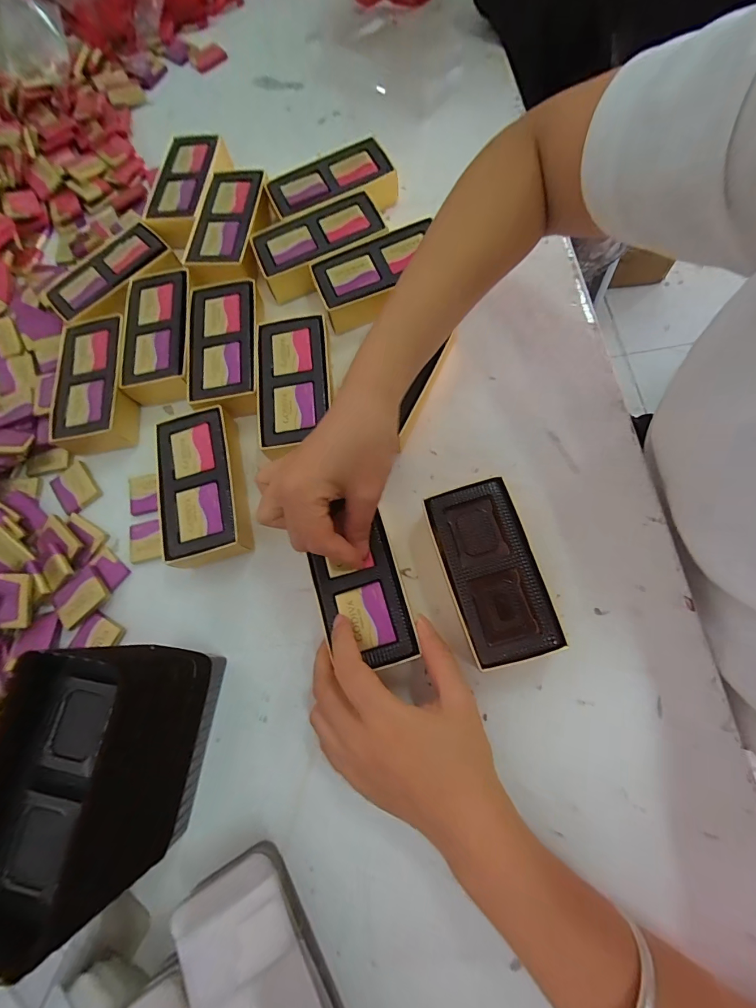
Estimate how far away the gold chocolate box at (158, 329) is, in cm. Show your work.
Endpoints: (156, 274), (152, 406)
Actual size ≈ 11.8 cm
Size in the image = sqrt((156 - 152)^2 + (406 - 274)^2) = 132 px
Focal length ≈ 400 px
Distance = focal length * actual size / size in the image = 400 * 11.8 / 132 = 35.8 cm
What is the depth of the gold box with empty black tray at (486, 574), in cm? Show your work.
Endpoints: (463, 486), (524, 661)
Actual size ≈ 12.4 cm
Size in the image = sqrt((524 - 463)^2 + (661 - 486)^2) = 185 px
Distance = focal length * actual size / size in the image = 400 * 12.4 / 185 = 26.8 cm
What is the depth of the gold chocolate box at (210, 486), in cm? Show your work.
Endpoints: (191, 413), (211, 561)
Actual size ≈ 11.6 cm
Size in the image = sqrt((211 - 191)^2 + (561 - 413)^2) = 149 px
Distance = focal length * actual size / size in the image = 400 * 11.6 / 149 = 31.1 cm
